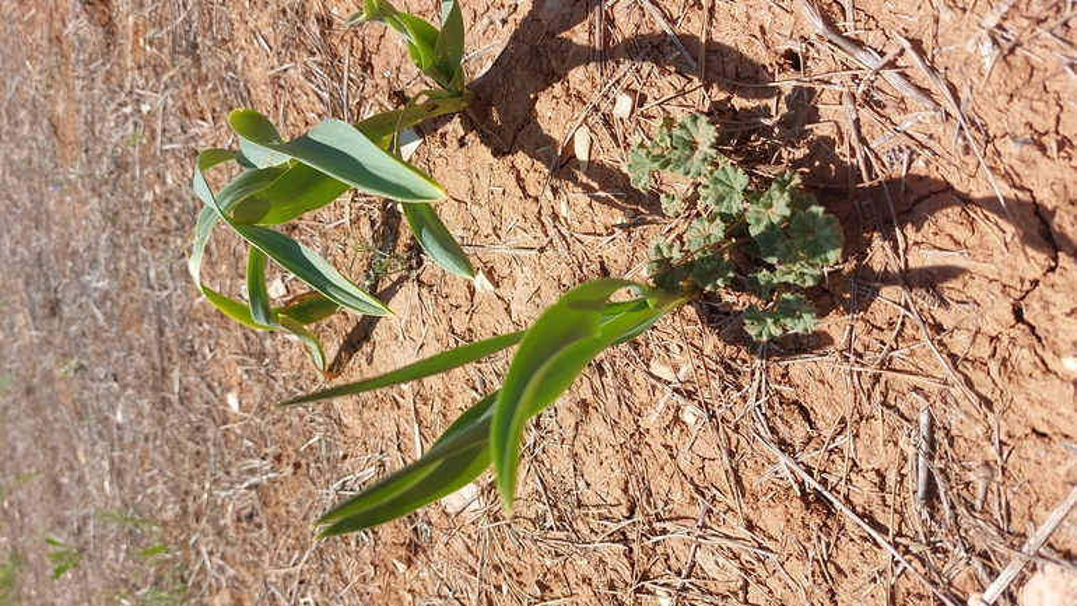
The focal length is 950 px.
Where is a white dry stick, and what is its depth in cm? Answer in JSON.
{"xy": [925, 456], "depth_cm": 50.1}
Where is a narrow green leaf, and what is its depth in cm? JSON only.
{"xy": [417, 370], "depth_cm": 45.2}
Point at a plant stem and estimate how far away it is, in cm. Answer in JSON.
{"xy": [411, 116], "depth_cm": 58.1}
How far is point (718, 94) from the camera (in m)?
0.54
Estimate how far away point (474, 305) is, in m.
0.66
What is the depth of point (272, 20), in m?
0.77
